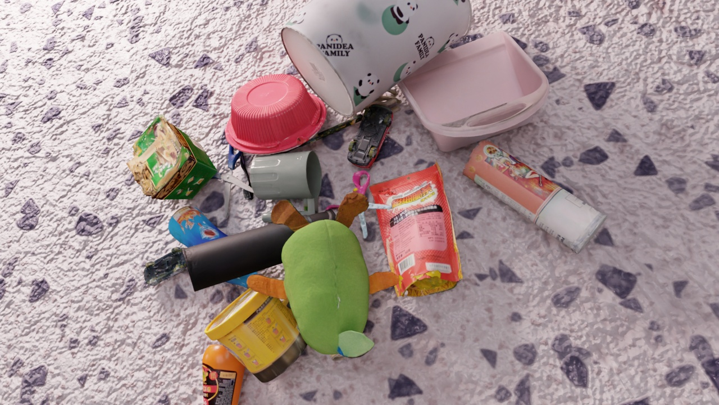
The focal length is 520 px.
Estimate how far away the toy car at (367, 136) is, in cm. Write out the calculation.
Edge pixels: (382, 105), (357, 166)
Actual size across the line of sight ≈ 11.7 cm
Apparent size = √((382 − 357)² + (166 − 105)²) = 66 px
Distance = focal length × actual size ÷ apparent size = 520 × 11.7 ÷ 66 = 92.2 cm
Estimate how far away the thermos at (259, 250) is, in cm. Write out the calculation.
Edge pixels: (186, 258), (335, 217)
Actual size across the line of sight ≈ 24.4 cm
Apparent size = √((335 − 186)² + (258 − 217)²) = 155 px
Distance = focal length × actual size ÷ apparent size = 520 × 24.4 ÷ 155 = 81.9 cm
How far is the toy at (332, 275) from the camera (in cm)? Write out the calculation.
Edge pixels: (349, 192), (349, 358)
Actual size across the line of sight ≈ 24.0 cm
Apparent size = 358 − 192 = 166 px
Distance = focal length × actual size ÷ apparent size = 520 × 24.0 ÷ 166 = 75.2 cm
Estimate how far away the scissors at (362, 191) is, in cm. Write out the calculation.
Edge pixels: (361, 170), (330, 209)
Actual size across the line of sight ≈ 8.4 cm
Apparent size = √((361 − 330)² + (209 − 170)²) = 50 px
Distance = focal length × actual size ÷ apparent size = 520 × 8.4 ÷ 50 = 87.4 cm
